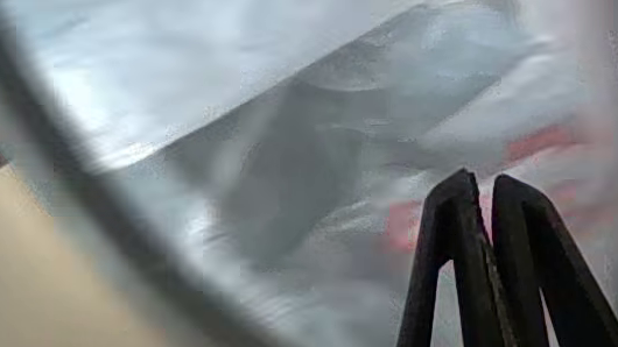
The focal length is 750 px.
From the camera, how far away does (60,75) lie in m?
0.249

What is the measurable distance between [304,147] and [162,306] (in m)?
0.070

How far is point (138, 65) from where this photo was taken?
0.798 ft

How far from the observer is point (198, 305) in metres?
0.249

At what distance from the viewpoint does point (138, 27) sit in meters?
0.240

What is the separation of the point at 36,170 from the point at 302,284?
92 mm

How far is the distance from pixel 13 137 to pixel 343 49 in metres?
0.108

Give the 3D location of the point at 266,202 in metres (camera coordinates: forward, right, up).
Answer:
(0.241, -0.012, -0.009)

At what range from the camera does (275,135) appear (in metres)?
0.237

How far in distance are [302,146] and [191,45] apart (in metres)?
0.045

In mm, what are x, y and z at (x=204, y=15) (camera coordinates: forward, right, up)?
(234, -30, 46)

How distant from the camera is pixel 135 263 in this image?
25.3 centimetres

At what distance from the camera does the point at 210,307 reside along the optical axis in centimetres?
24.8

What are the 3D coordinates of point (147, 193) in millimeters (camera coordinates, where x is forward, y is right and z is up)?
(251, -50, -7)

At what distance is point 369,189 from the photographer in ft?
0.750

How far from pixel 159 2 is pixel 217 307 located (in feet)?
0.314

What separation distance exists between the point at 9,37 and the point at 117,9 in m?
0.034

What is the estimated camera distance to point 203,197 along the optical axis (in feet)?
0.809
